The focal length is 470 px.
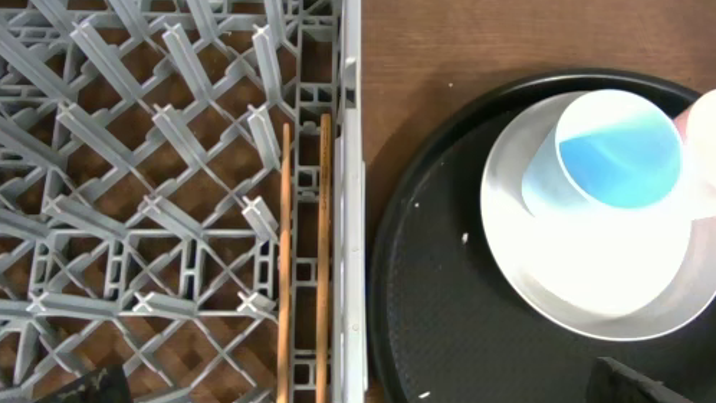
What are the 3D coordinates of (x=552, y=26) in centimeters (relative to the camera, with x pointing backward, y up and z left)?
(-40.6, 15.1, -16.8)

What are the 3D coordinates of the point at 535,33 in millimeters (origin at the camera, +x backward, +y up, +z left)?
(-403, 143, -152)

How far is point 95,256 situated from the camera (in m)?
0.318

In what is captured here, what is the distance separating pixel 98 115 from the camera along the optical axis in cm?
34.1

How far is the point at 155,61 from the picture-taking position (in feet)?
1.213

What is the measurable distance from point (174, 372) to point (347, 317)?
154 mm

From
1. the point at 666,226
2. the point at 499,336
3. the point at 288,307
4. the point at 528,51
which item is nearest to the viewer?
the point at 288,307

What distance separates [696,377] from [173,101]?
434 mm

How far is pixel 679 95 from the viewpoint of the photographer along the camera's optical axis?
0.366 m

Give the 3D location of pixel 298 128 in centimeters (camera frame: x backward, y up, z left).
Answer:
(-34.8, 5.3, 4.4)

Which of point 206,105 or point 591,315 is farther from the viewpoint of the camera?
point 206,105

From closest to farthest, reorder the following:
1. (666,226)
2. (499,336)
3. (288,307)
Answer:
(288,307), (499,336), (666,226)

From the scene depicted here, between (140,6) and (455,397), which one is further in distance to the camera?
(140,6)

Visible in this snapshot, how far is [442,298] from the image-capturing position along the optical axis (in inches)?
13.02

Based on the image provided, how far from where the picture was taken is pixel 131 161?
0.337m

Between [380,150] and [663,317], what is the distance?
0.776 ft

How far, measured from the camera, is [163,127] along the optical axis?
27.6cm

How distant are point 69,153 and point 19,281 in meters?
0.096

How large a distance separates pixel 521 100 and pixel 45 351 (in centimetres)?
38.3

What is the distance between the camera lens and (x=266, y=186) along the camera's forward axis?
34.0cm

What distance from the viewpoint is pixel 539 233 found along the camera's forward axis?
0.346m

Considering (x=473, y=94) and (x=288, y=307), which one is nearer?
(x=288, y=307)

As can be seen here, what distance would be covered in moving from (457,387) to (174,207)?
0.734 ft
